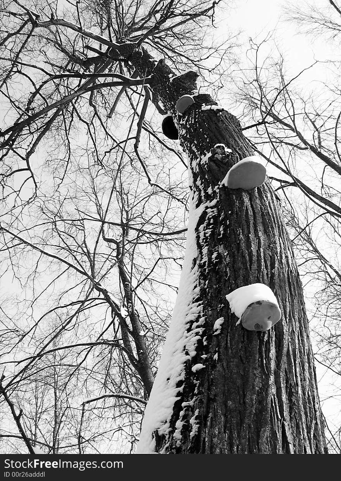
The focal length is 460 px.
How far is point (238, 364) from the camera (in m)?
1.224
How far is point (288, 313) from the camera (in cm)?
139.5
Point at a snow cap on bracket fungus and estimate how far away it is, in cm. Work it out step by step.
Location: (255, 307)
Endpoints: (232, 291), (277, 322)
Apparent span = sqrt((277 - 232)^2 + (322 - 291)^2) = 55 px
Real span ≈ 15.0 cm
Depth = focal length * real span / apparent span = 460 * 15.0 / 55 = 125.5 cm
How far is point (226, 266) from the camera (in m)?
1.471
